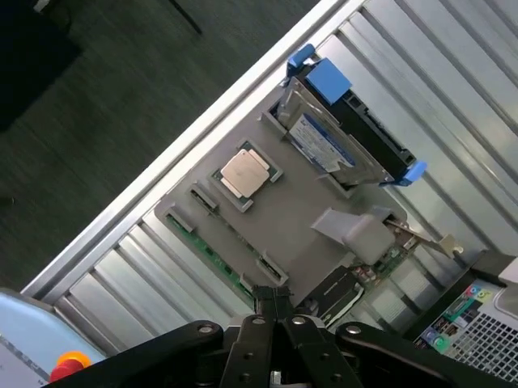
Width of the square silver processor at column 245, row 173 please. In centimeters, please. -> Looks like 5.0 centimeters.
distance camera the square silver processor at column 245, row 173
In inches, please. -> I'd say 13.7 inches.
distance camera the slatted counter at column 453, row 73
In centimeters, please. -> About 37.8 centimeters from the camera.
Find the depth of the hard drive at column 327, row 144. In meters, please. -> Close to 0.265 meters.
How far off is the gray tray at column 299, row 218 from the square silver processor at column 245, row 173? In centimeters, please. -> About 8.1 centimeters, straight-line.
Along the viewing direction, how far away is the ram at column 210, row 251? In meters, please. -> That's 0.352 meters.
